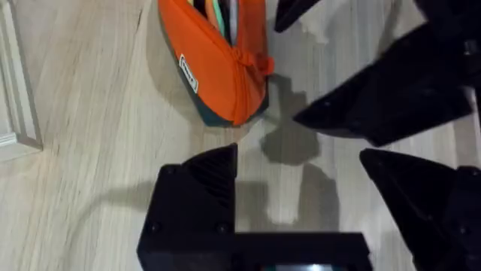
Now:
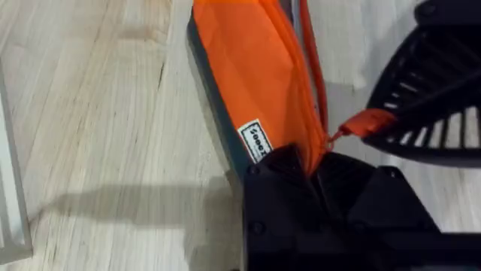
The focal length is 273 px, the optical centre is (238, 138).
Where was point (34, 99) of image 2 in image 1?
[40, 39]
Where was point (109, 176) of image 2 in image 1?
[98, 96]
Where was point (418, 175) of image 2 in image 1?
hidden
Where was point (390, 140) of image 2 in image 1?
moved
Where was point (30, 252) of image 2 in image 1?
[40, 147]
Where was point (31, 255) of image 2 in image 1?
[42, 149]
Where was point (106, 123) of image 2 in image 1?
[95, 57]
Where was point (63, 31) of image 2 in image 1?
out of view
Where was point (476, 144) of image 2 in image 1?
hidden
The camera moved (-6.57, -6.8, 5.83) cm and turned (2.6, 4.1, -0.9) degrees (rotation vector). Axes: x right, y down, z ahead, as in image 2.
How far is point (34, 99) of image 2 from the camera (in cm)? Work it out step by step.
Same point in image 1: (40, 39)
Lens distortion: small
Corrected for the turn = (40, 39) rotated by (-2.6, -4.1, 0.9) degrees = (14, 44)
Disparity in y = 44 − 99 = -55 px
Pixels from centre = 44 − 138 = -94 px
Depth = (focal length × move down − pixels from centre × move ahead) / disparity = (273 × (-6.8) − (-94) × 5.83) / (-55) = (-1856.4 − (-548.02)) / (-55) = -1308.38 / (-55) = 23.8 cm
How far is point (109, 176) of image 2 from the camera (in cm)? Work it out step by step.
Same point in image 1: (98, 96)
Lens distortion: small
Corrected for the turn = (98, 96) rotated by (-2.6, -4.1, 0.9) degrees = (74, 105)
Disparity in y = 105 − 176 = -71 px
Pixels from centre = 105 − 138 = -33 px
Depth = (focal length × move down − pixels from centre × move ahead) / disparity = (273 × (-6.8) − (-33) × 5.83) / (-71) = (-1856.4 − (-192.39)) / (-71) = -1664.01 / (-71) = 23.4 cm
